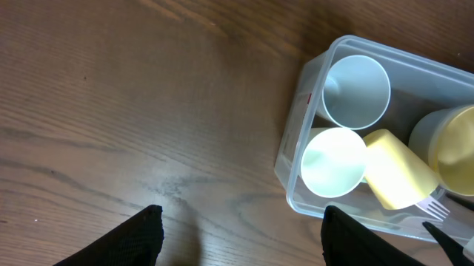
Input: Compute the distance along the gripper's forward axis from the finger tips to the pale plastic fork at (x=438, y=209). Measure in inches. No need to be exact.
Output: 8 in from the fingertips.
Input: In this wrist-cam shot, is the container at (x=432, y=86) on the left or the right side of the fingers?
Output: Should be right.
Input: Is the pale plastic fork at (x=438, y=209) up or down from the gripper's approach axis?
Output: Shift down.
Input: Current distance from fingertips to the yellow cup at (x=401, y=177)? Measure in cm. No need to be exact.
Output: approx 26 cm
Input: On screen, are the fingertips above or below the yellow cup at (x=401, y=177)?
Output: The fingertips appear below the yellow cup at (x=401, y=177) in the photo.
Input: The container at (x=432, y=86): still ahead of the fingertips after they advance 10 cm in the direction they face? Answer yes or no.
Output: yes
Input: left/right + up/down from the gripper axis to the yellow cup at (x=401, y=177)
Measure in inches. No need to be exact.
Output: It's 7 in right and 4 in down.
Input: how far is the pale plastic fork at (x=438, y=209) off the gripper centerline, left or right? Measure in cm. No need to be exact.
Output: My estimate is 29 cm right.
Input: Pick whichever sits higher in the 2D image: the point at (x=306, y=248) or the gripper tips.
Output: In the 2D image, the gripper tips appear higher than the point at (x=306, y=248).
